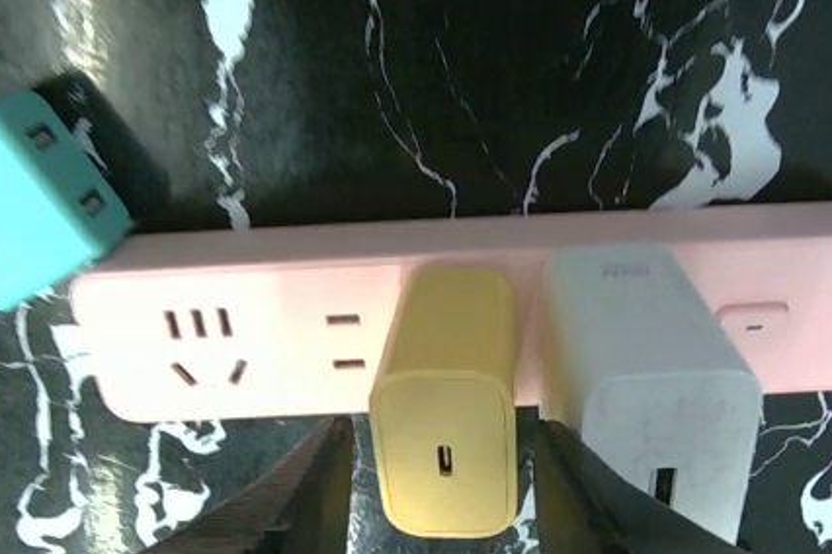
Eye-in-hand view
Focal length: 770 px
If the yellow plug were pushed toward the right edge of the photo, would it get horizontally farther from the pink power strip?
yes

To centre the white charger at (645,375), which direction would be productive to pan, left or right?
right

If the camera image were flipped horizontally, on which side of the yellow plug would the white charger appear, right or left?
left

